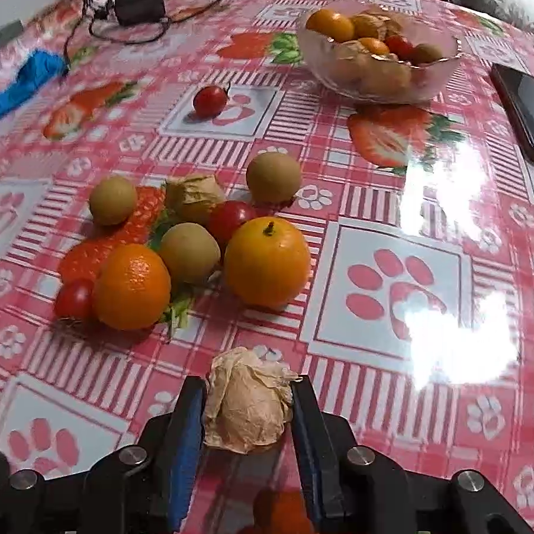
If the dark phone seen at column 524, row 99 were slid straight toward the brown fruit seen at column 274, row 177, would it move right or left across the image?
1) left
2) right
1) left
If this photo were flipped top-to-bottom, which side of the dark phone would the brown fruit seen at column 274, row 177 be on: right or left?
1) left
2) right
1) left
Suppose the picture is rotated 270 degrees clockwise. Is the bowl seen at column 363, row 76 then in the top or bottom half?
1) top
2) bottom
1) top
